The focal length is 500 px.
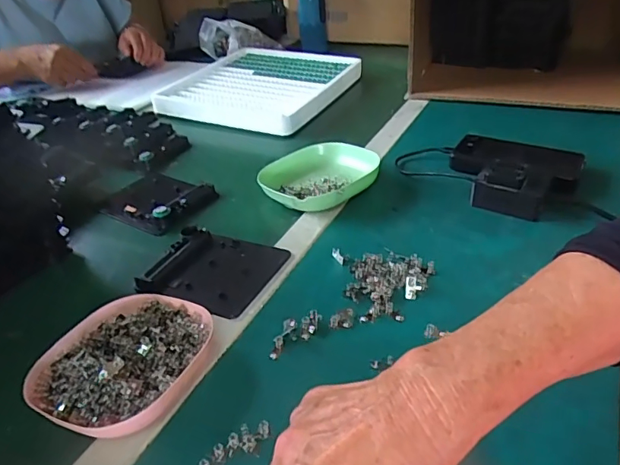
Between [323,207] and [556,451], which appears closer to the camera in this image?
[556,451]

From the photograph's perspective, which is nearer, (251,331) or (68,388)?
(68,388)

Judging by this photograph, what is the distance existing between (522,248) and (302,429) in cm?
36.1

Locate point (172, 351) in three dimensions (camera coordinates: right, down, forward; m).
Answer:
(-0.114, 0.099, 0.416)

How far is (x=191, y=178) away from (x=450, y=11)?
2.027 feet

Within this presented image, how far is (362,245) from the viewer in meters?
0.537

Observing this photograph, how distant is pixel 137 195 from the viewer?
2.171 ft

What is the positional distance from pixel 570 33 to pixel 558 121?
29.8 cm

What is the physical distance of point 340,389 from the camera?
0.278m

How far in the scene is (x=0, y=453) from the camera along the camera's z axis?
0.375 metres

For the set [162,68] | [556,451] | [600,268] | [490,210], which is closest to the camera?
[600,268]

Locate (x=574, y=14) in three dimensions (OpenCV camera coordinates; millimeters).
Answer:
(497, -408, 941)

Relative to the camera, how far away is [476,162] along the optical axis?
64.1cm

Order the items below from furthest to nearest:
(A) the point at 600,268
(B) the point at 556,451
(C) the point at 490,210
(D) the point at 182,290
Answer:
(C) the point at 490,210 → (D) the point at 182,290 → (B) the point at 556,451 → (A) the point at 600,268

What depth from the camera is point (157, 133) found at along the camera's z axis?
80.4cm

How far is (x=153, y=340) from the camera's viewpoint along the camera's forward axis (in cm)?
42.1

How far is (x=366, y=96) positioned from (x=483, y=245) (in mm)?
546

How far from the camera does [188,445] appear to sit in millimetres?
363

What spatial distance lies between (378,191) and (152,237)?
0.277m

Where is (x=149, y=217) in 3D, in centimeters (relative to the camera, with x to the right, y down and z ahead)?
(-19.5, -1.8, 61.0)

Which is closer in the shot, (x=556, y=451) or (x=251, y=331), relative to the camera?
(x=556, y=451)

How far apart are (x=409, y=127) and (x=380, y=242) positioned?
1.073 ft

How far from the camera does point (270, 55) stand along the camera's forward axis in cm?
105.1
